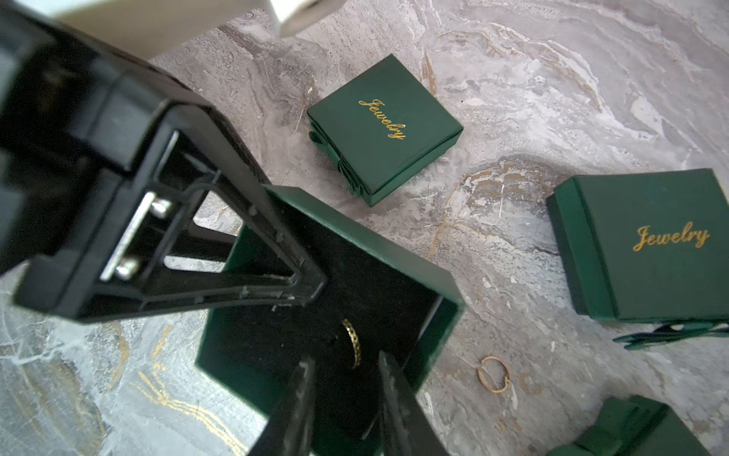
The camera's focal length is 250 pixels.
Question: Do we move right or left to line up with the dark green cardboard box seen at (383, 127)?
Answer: The answer is right.

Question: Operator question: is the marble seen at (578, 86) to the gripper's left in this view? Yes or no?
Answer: No

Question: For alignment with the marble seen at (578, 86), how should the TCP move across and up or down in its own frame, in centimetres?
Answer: It's 20.7 centimetres right and 9.0 centimetres up.

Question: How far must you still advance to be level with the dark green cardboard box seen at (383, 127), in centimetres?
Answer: Approximately 13.8 centimetres.

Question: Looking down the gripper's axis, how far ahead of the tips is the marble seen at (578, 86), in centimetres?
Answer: Something like 20.0 centimetres.

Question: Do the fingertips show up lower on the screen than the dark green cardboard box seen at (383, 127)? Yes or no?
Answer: Yes.

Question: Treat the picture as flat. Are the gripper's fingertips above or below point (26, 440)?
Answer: The gripper's fingertips appear above point (26, 440) in the picture.

